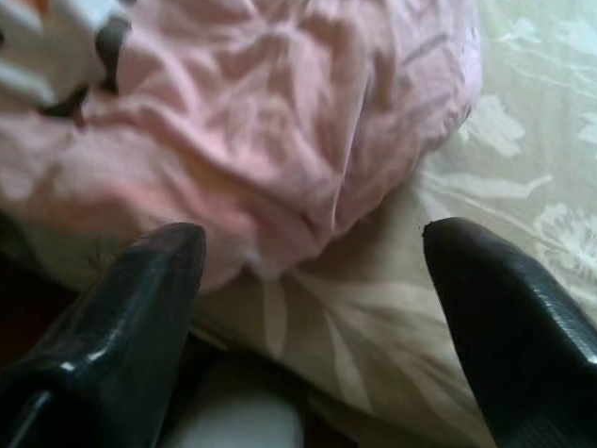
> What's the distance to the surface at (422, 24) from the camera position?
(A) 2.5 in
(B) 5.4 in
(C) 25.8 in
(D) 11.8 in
B
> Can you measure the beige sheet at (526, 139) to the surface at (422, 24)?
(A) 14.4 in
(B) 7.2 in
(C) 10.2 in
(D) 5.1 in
D
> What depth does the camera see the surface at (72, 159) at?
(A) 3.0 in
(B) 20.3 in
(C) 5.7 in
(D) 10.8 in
C
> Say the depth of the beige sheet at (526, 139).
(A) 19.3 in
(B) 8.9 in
B
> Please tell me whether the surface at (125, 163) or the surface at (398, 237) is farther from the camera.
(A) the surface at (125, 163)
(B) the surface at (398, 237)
B
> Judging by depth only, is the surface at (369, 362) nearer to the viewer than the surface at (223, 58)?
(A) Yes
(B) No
B
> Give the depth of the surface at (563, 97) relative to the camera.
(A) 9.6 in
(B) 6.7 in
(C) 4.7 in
A
